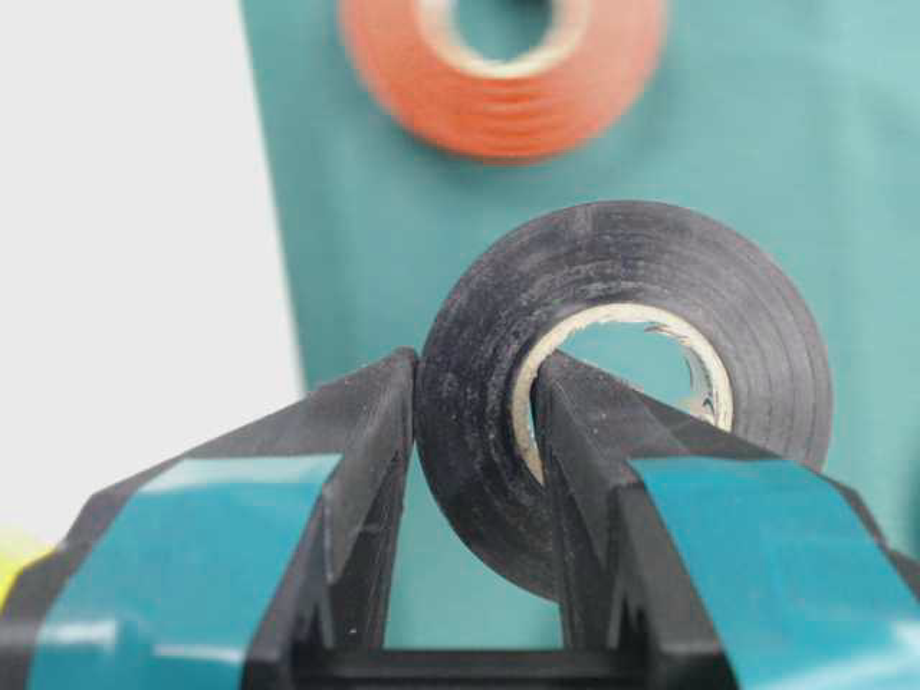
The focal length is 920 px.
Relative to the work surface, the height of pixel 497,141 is two centimetres.
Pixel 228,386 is zero centimetres above the work surface.
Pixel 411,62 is two centimetres above the work surface.
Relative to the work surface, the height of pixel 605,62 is two centimetres.
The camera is twenty-four centimetres above the work surface.
